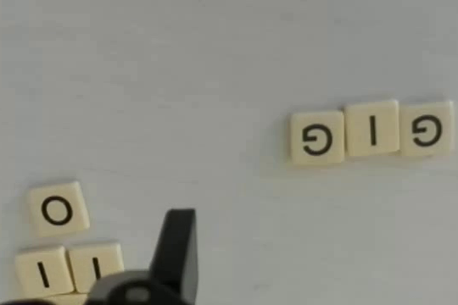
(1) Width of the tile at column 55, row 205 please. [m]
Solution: approx. 0.020 m
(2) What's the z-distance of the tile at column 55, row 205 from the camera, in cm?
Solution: approx. 21.8 cm
